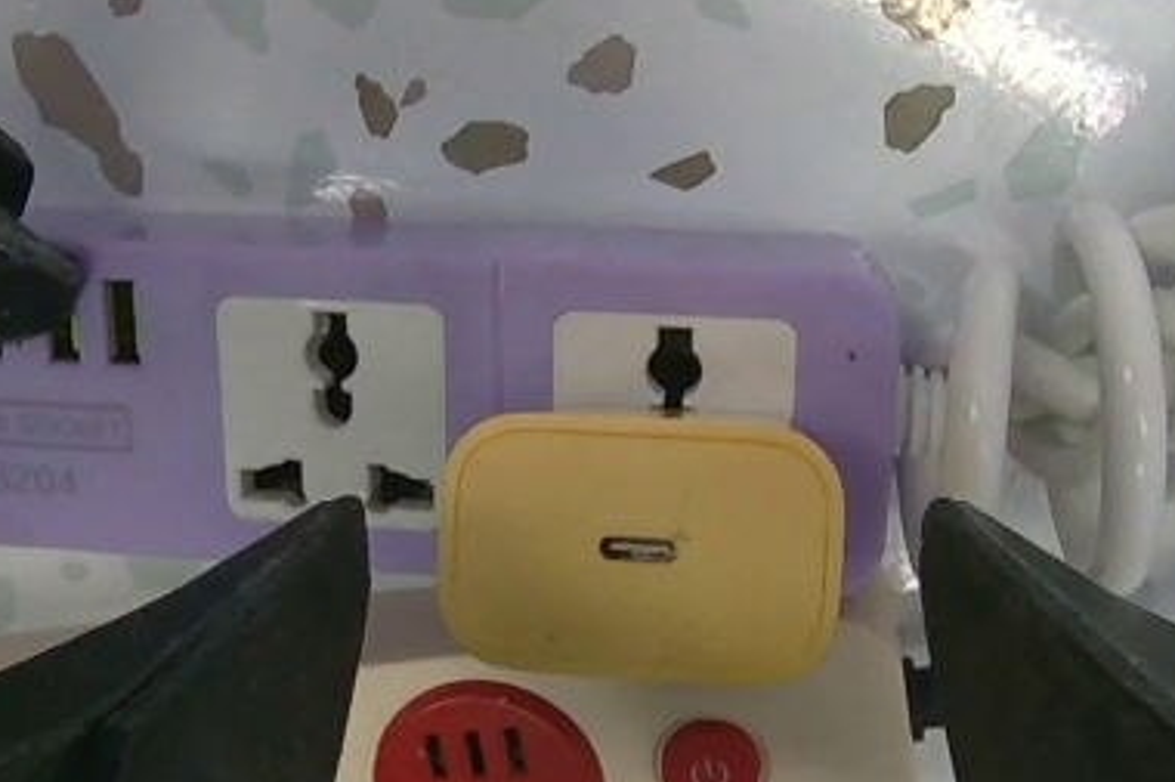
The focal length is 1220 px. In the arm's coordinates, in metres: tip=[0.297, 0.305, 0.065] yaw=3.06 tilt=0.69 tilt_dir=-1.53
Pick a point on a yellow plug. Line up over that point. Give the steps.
Yellow plug: pixel (616, 548)
Spot straight below the gripper: (640, 529)
Error right in the picture ≈ 0.000 m
Error up in the picture ≈ 0.004 m
Picture right, in the arm's axes = (cos(yaw), sin(yaw)) = (cos(3.06), sin(3.06)) = (-0.997, 0.082)
Picture up, in the arm's axes = (-sin(yaw), cos(yaw)) = (-0.082, -0.997)
Move = error right × picture right + error up × picture up = 0.000 × (-0.997, 0.082) + 0.004 × (-0.082, -0.997) = (0.000, -0.004) m
Target = tip + move = (0.297, 0.305) + (0.000, -0.004) = (0.297, 0.301) m
Length of the move = √(0.000² + (-0.004)²) = 0.004 m
Lined up to begin with (within 0.02 m)? 0.004 < 0.02, so yes
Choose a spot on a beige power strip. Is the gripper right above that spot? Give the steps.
Beige power strip: pixel (817, 749)
Spot straight below the gripper: (640, 529)
Error right in the picture ≈ 0.024 m
Error up in the picture ≈ -0.044 m
Picture right, in the arm's axes = (cos(yaw), sin(yaw)) = (cos(3.06), sin(3.06)) = (-0.997, 0.082)
Picture up, in the arm's axes = (-sin(yaw), cos(yaw)) = (-0.082, -0.997)
Move = error right × picture right + error up × picture up = 0.024 × (-0.997, 0.082) + (-0.044) × (-0.082, -0.997) = (-0.020, 0.046) m
Target = tip + move = (0.297, 0.305) + (-0.020, 0.046) = (0.277, 0.351) m
Length of the move = √((-0.020)² + 0.046²) = 0.050 m
Lined up (within 0.02 m)? 0.050 ≥ 0.02, so no
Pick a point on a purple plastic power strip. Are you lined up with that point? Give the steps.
Purple plastic power strip: pixel (20, 449)
Spot straight below the gripper: (640, 529)
Error right in the picture ≈ -0.097 m
Error up in the picture ≈ 0.001 m
Picture right, in the arm's axes = (cos(yaw), sin(yaw)) = (cos(3.06), sin(3.06)) = (-0.997, 0.082)
Picture up, in the arm's axes = (-sin(yaw), cos(yaw)) = (-0.082, -0.997)
Move = error right × picture right + error up × picture up = -0.097 × (-0.997, 0.082) + 0.001 × (-0.082, -0.997) = (0.097, -0.009) m
Target = tip + move = (0.297, 0.305) + (0.097, -0.009) = (0.394, 0.296) m
Length of the move = √(0.097² + (-0.009)²) = 0.097 m
Lined up (within 0.02 m)? 0.097 ≥ 0.02, so no
